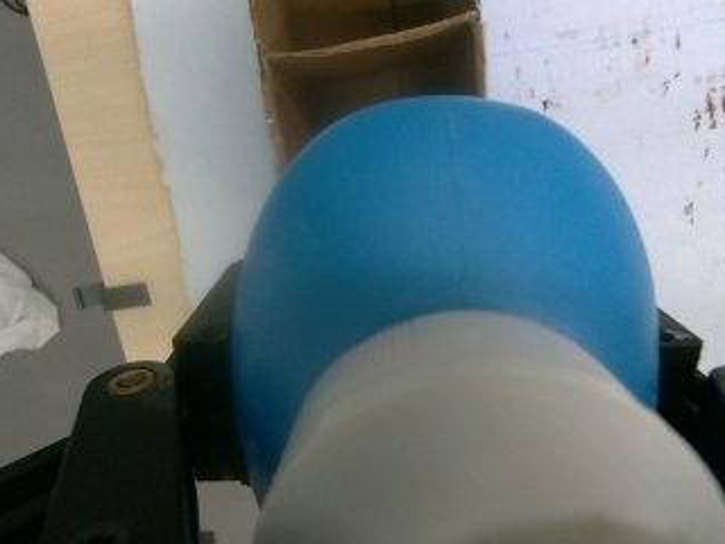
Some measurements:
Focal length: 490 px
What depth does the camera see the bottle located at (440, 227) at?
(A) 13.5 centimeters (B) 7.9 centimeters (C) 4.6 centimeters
(B)
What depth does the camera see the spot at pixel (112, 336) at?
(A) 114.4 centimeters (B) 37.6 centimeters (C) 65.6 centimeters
(A)
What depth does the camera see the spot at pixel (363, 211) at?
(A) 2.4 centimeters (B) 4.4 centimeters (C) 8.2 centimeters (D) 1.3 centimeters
(C)
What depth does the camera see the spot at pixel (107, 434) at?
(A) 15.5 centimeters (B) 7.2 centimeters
(B)
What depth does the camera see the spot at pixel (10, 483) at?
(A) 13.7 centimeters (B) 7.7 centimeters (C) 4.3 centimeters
(B)
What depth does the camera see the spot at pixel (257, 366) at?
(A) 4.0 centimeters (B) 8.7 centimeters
(B)
